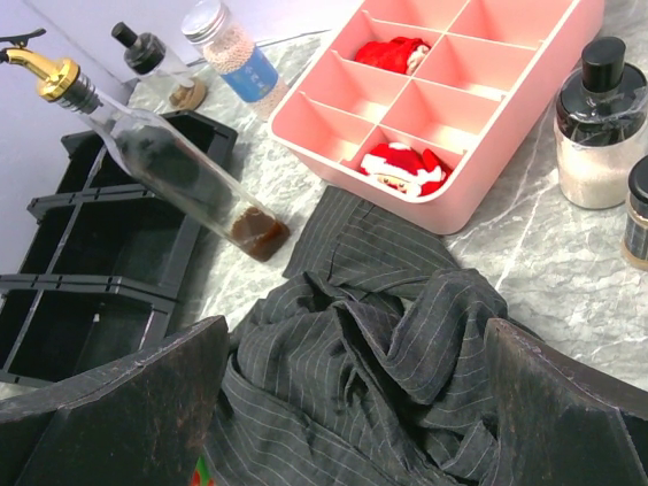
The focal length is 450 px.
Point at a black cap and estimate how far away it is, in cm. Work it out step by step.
Pixel: (604, 56)
Opposite edges: (603, 38), (603, 92)
Apparent span = 92 - 38 = 54 px
Physical span ≈ 3.2 cm
Distance from the camera = focal length · physical span / apparent span = 450 · 3.2 / 54 = 26.7 cm
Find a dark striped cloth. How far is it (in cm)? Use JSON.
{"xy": [352, 439], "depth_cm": 36.9}
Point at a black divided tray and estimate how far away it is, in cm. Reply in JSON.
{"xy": [91, 295], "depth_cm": 54.2}
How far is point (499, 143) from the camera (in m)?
0.40
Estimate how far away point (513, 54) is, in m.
0.42
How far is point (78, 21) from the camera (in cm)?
74.7
